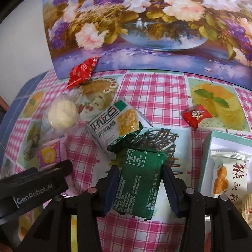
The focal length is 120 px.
Question: Does the white-and-green packet located at (116, 124) measure wider than 3 centimetres across?
Answer: yes

